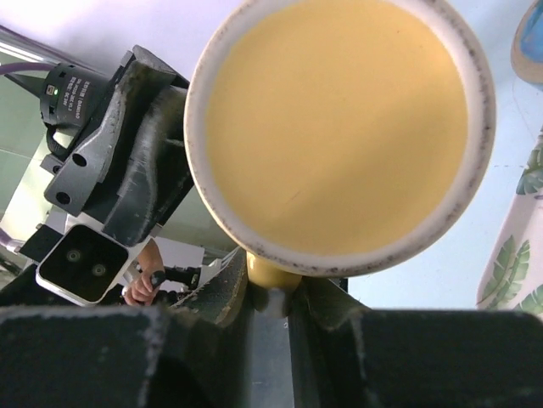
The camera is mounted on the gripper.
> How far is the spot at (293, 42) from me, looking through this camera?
Estimated at 7.7 cm.
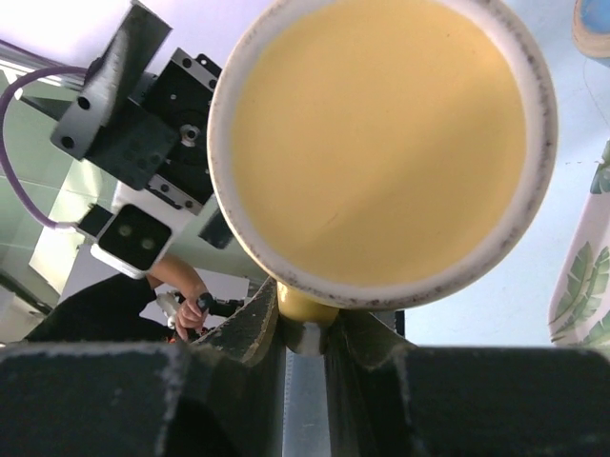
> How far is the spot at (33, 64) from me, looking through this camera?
Estimated at 80.6 cm.
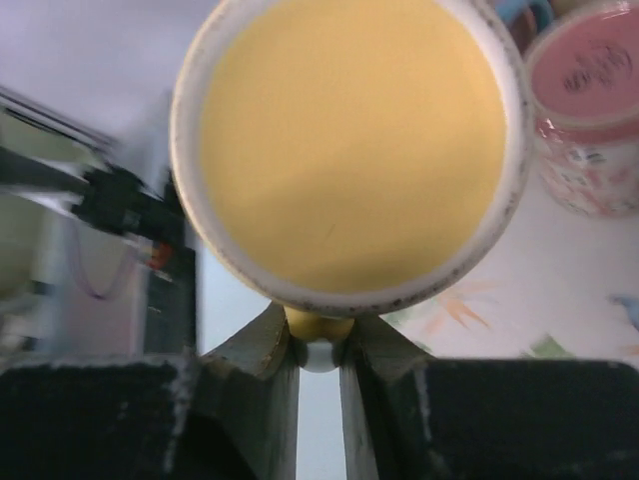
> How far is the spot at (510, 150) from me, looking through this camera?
Estimated at 7.9 cm.
